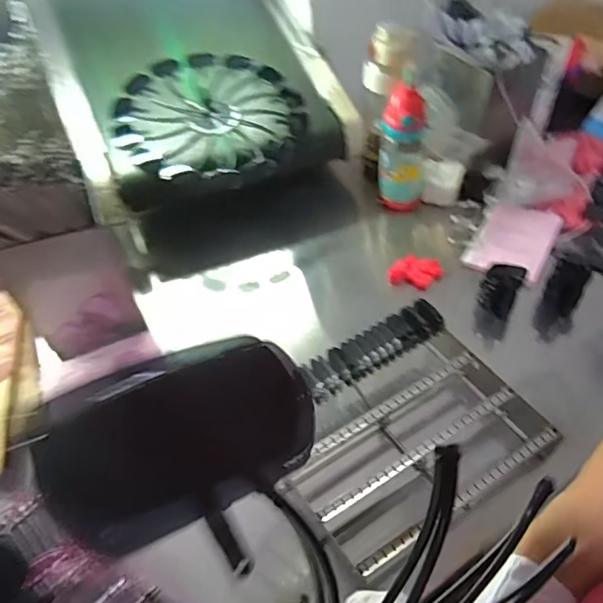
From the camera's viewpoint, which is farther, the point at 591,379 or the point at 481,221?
the point at 591,379

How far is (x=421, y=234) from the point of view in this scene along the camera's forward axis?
1.029 metres

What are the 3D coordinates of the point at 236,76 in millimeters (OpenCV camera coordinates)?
(-111, -401, 1055)

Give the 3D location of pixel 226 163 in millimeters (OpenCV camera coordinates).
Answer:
(-120, -220, 932)

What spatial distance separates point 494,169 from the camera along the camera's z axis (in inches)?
42.62

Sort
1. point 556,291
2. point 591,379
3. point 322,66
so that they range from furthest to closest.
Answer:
1. point 591,379
2. point 322,66
3. point 556,291

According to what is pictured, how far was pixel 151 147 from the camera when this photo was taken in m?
0.962

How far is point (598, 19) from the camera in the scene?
4.024ft

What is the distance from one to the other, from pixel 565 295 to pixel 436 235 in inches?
12.25

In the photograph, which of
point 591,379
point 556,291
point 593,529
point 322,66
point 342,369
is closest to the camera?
point 593,529

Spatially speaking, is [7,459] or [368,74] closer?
[7,459]

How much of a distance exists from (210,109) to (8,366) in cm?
55.3

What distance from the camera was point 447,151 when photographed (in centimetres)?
100.4

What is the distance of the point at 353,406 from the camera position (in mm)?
751

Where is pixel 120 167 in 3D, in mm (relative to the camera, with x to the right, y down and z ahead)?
(-299, -212, 949)

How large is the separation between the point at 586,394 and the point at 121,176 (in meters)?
1.350

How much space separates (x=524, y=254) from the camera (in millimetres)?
906

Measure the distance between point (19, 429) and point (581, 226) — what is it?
970mm

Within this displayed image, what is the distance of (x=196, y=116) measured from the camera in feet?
3.264

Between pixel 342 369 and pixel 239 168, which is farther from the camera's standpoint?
pixel 239 168

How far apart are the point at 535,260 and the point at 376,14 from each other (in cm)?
62.6

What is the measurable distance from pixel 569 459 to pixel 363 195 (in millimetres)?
907

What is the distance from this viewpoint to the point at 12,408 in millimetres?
742
